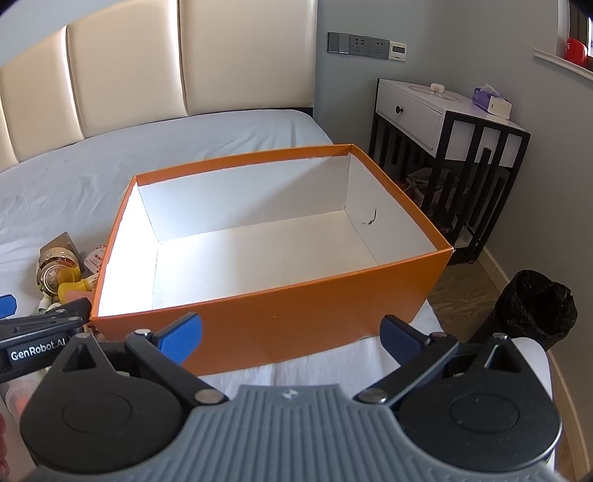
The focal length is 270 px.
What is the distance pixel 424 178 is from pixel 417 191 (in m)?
0.082

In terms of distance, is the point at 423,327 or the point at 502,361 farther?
the point at 423,327

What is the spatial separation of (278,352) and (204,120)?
0.842m

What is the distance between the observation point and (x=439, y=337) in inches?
3.25

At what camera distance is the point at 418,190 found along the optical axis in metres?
1.036

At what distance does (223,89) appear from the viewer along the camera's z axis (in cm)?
83.1

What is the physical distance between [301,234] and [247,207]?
8.5 centimetres

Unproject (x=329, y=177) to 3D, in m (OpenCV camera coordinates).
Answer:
(0.052, -0.102, 0.381)

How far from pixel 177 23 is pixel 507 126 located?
111.2cm

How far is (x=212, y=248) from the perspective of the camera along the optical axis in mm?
371

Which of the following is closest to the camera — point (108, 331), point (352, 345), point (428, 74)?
point (108, 331)

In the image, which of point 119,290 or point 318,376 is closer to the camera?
point 119,290

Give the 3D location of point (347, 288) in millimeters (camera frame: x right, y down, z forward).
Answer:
(39, 28, 196)

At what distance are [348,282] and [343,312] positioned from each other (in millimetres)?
40

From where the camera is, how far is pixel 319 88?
3.118 feet

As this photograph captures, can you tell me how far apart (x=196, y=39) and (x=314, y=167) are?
2.472 ft

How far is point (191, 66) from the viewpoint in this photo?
29.69 inches

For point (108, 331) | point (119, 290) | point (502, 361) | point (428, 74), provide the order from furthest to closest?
point (428, 74), point (119, 290), point (108, 331), point (502, 361)

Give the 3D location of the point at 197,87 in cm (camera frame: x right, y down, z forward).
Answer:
(-33.1, -56.3, 81.0)

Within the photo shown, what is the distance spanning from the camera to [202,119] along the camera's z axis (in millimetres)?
841

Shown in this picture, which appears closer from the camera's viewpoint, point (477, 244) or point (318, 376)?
point (318, 376)

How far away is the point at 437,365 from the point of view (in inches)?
2.65

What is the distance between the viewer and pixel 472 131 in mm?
616
